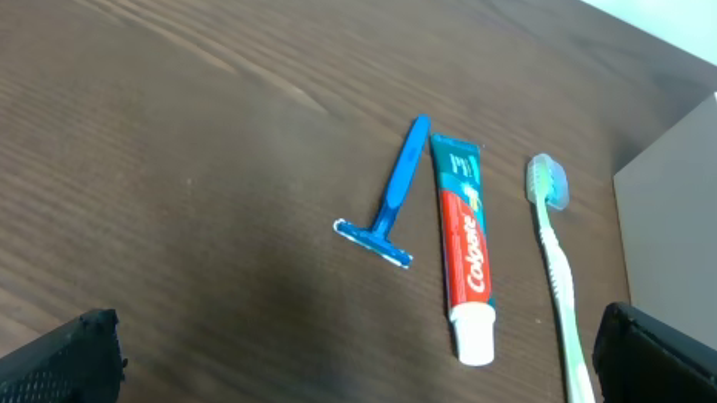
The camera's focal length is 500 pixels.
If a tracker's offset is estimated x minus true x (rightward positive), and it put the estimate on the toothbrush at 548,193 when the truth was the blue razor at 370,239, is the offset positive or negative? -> Positive
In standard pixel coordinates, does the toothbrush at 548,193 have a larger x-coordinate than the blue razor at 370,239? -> Yes
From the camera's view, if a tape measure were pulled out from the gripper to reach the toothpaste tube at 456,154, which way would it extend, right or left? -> Right
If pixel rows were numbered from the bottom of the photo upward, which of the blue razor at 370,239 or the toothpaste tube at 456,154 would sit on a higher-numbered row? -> The toothpaste tube
